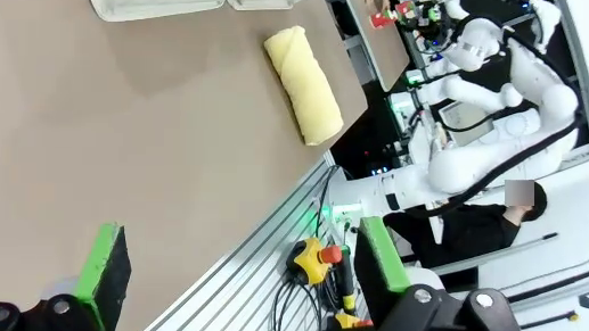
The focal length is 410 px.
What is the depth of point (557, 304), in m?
2.11
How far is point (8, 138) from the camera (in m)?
0.31
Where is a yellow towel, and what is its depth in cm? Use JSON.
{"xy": [317, 109], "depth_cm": 72.3}
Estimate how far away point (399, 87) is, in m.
2.21
